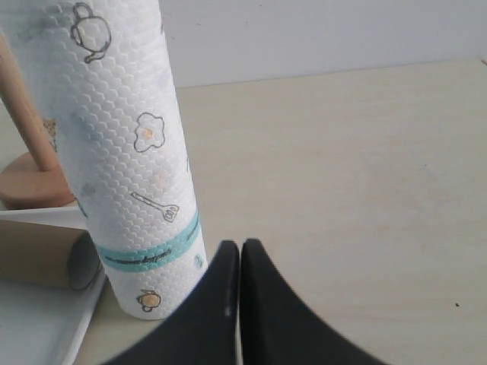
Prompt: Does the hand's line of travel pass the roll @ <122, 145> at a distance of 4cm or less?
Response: No

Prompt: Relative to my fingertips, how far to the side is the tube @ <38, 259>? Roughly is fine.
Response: Left: 17cm

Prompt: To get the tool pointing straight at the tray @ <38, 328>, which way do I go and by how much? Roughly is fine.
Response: Left: 16cm, down: 16cm

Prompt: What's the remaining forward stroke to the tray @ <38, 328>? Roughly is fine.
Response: ~14cm

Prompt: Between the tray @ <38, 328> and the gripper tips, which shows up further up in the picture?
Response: The gripper tips

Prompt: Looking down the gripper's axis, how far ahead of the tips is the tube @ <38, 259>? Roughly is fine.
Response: ~17cm

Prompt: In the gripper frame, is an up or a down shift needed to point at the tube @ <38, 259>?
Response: Down

